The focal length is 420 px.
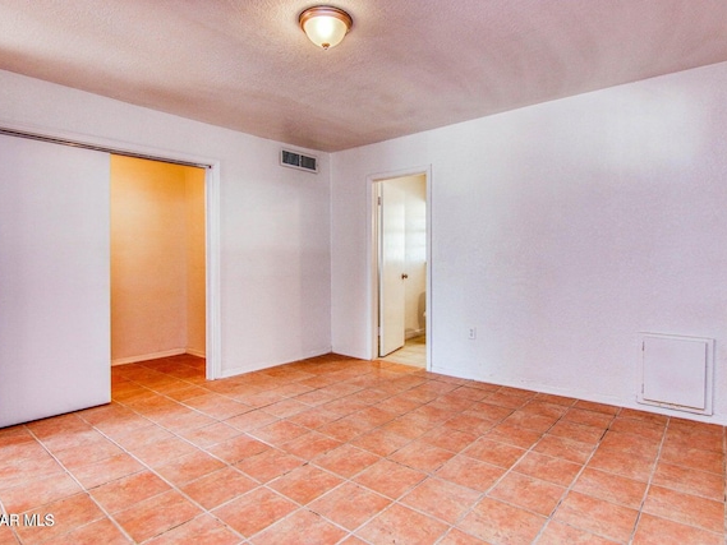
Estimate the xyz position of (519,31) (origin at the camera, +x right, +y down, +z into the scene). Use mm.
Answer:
(862, -1332, 2306)

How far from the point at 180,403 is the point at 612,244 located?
353cm

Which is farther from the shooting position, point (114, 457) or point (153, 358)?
point (153, 358)

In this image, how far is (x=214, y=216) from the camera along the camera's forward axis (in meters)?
3.99

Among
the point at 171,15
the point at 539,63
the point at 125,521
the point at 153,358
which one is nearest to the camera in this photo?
the point at 125,521

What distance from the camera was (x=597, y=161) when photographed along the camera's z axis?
316 centimetres

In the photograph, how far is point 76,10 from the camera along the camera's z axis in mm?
2164

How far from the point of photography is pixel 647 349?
2.95m

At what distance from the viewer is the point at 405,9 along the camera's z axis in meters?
2.10

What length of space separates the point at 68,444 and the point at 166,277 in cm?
270

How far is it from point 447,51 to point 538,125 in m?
1.30

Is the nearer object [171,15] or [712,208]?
[171,15]

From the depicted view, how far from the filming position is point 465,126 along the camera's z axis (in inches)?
152

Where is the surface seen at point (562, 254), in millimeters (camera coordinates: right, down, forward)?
(1600, -143, 3341)

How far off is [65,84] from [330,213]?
272 cm

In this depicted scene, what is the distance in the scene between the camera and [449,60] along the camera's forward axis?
8.70 ft

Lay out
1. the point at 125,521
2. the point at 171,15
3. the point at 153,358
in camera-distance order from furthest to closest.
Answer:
1. the point at 153,358
2. the point at 171,15
3. the point at 125,521

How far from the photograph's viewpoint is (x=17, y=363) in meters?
2.96

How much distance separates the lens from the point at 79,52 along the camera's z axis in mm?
2591

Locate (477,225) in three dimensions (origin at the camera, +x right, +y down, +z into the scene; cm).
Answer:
(104, -43, 381)

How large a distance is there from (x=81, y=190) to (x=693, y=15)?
4.05 meters

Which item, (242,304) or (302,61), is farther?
(242,304)

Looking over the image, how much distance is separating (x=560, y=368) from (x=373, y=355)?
6.61 ft
